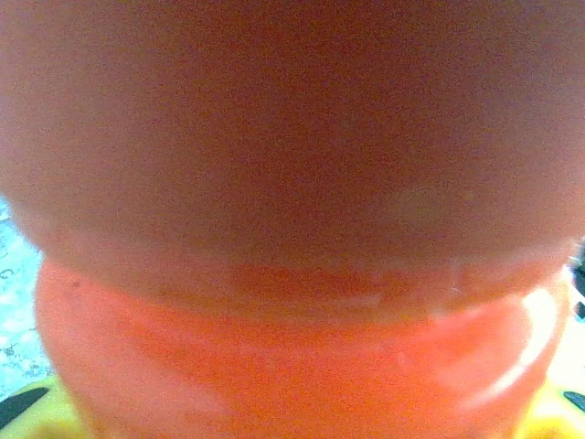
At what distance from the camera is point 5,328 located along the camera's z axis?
33.9 cm

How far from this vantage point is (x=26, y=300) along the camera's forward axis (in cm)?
36.9

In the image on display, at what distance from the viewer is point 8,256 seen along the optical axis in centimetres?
40.1

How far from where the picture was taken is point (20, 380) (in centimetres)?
30.9

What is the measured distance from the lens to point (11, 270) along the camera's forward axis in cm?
38.9

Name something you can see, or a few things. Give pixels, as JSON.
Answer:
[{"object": "orange pill bottle", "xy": [274, 365]}]

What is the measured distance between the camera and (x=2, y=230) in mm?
426

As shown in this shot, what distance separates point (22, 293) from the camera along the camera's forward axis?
1.224ft
